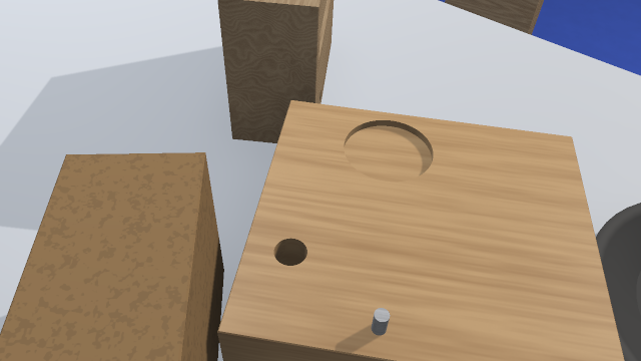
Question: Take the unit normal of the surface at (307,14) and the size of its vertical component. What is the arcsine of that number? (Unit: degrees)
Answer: ~0 degrees

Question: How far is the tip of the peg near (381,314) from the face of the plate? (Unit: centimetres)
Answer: ~1 cm

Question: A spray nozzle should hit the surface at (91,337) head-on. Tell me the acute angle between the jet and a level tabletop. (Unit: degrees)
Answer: ~90 degrees

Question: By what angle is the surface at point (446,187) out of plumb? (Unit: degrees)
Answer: ~90 degrees

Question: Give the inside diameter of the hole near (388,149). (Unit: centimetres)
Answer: ~5 cm

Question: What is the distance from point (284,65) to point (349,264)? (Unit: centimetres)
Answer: ~14 cm

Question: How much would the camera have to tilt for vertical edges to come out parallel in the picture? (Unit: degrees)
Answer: ~47 degrees

